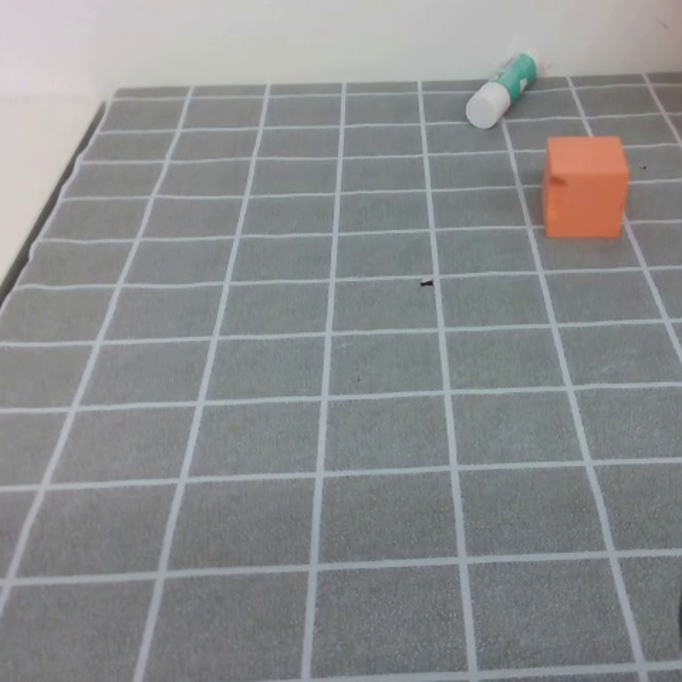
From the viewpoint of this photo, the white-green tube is 20.8 inches away.
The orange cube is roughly 1.6 inches across.
